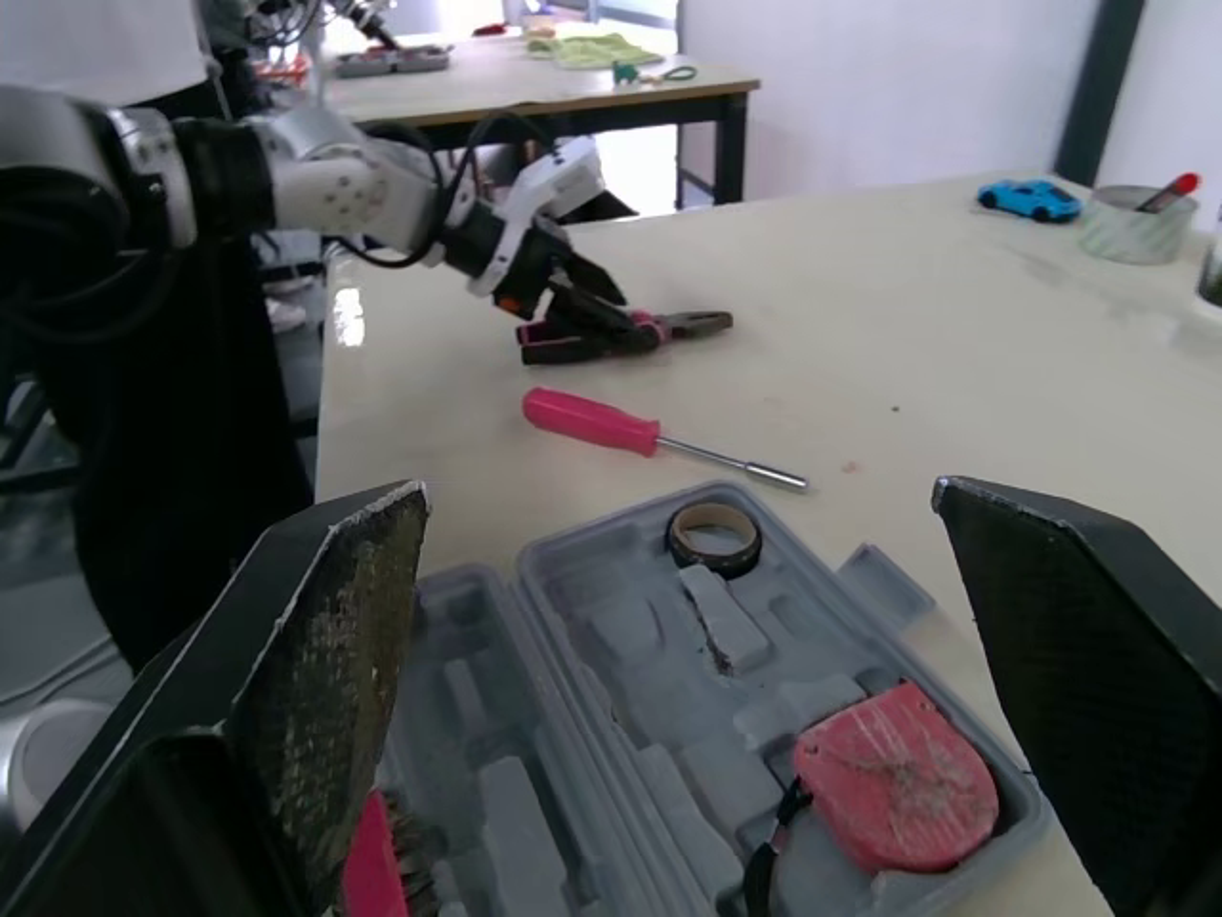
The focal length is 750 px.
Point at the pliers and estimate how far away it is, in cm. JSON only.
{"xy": [554, 342], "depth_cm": 50.3}
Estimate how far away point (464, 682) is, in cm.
29.9
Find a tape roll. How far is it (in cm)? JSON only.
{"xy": [732, 564], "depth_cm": 33.6}
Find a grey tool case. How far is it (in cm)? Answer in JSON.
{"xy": [583, 765], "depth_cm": 26.4}
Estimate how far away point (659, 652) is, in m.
0.31
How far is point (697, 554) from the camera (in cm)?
34.0
